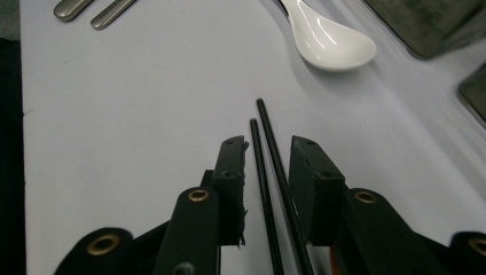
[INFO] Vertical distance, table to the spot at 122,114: 0.000 metres
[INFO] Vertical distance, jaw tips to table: 0.031 metres
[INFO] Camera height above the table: 0.136 metres
